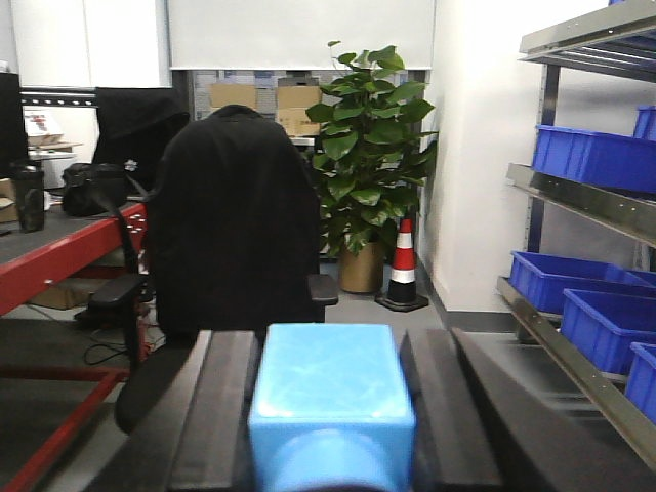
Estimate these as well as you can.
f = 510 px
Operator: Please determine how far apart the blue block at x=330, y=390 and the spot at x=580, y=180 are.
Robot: Straight line: 181.0 centimeters.
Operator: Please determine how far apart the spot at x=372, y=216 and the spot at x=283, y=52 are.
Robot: Straight line: 118.6 centimeters.
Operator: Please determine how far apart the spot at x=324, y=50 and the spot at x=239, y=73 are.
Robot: Straight line: 54.7 centimeters.
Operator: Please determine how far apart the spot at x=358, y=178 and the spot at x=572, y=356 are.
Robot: Straight line: 145.1 centimeters.
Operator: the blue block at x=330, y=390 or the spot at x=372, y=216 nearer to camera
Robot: The blue block at x=330, y=390 sits closer.
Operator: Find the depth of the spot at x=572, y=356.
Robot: About 169.8 centimeters from the camera.
